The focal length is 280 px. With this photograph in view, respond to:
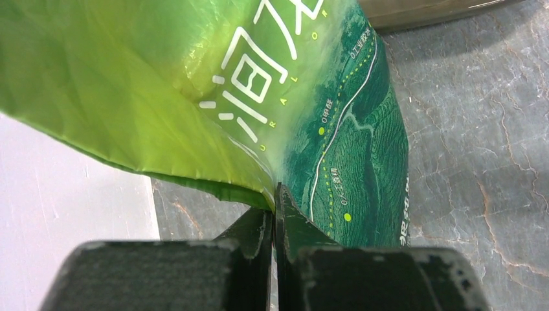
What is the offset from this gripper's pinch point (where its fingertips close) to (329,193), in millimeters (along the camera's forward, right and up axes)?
(23, 33, -4)

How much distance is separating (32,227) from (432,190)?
1.740ft

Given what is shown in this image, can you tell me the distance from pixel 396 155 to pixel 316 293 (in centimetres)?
20.1

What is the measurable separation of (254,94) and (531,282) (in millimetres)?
310

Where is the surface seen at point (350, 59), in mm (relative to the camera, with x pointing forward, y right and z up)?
(182, 47, 63)

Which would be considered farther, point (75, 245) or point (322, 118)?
point (75, 245)

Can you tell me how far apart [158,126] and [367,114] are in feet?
0.481

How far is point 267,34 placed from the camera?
151mm

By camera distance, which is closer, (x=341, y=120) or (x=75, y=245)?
(x=341, y=120)

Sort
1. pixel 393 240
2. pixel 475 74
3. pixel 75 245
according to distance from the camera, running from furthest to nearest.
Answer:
1. pixel 75 245
2. pixel 475 74
3. pixel 393 240

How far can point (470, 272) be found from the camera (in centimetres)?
3.2

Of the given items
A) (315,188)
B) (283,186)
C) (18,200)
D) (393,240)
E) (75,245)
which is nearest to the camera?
(283,186)

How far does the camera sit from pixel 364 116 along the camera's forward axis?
0.638 feet

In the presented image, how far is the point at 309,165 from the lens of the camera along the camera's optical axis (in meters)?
0.167

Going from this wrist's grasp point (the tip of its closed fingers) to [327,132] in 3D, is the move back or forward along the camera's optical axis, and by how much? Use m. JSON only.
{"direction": "forward", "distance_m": 0.026}

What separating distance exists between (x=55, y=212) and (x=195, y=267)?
0.516 m

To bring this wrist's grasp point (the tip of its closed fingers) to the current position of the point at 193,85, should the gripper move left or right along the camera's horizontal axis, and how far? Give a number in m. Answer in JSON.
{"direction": "left", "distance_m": 0.037}

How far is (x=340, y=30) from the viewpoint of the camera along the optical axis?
174mm

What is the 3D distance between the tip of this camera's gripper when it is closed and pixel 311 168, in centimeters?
3.0

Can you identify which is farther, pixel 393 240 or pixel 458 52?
pixel 458 52

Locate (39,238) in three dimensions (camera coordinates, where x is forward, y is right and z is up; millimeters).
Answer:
(404, -349, -120)

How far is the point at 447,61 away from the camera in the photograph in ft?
0.899

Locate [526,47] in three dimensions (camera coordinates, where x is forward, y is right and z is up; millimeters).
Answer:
(243, 217, 95)

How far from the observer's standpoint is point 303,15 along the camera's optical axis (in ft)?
0.518

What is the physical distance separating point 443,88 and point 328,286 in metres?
0.305

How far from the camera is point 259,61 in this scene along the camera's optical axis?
15.0cm

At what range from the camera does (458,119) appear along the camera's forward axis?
0.898 ft
